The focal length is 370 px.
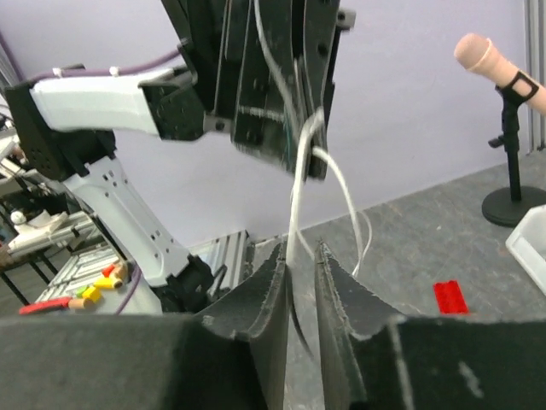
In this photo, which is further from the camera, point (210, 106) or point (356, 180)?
point (356, 180)

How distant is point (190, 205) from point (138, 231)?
370mm

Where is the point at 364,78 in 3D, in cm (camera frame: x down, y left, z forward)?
(-26.5, -19.2, 75.5)

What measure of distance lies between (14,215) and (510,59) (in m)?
1.552

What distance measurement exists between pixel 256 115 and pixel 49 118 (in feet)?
1.115

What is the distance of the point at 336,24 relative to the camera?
20.8cm

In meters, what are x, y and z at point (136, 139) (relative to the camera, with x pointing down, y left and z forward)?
(-0.142, 0.294, 0.830)

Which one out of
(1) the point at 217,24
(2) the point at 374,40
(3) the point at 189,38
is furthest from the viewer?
(2) the point at 374,40

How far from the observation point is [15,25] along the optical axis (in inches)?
28.44

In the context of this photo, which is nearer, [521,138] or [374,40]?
[374,40]

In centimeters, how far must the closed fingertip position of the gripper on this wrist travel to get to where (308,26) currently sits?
12.8

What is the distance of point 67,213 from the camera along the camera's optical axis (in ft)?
4.865

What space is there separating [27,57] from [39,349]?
2.934ft

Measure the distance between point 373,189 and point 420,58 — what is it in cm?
30.4

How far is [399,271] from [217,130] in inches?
18.76

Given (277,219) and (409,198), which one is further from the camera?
(277,219)

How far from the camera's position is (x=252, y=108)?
21.8 cm

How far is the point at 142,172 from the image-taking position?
0.865 metres

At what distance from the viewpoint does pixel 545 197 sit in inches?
23.57

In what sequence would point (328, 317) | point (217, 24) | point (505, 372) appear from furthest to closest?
point (217, 24) > point (328, 317) > point (505, 372)

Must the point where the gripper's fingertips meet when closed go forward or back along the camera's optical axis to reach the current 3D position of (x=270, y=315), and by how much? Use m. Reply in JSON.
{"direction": "back", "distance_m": 0.072}

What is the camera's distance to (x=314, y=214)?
904mm

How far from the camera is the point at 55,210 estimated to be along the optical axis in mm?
1453

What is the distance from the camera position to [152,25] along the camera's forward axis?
71.6 centimetres

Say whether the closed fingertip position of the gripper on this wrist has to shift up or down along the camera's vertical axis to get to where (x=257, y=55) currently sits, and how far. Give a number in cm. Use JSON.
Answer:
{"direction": "up", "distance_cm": 10.4}

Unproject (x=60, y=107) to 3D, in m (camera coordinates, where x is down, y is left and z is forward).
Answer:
(-0.109, 0.235, 0.431)

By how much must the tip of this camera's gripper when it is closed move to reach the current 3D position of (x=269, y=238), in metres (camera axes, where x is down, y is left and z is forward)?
(0.062, 0.019, 0.730)
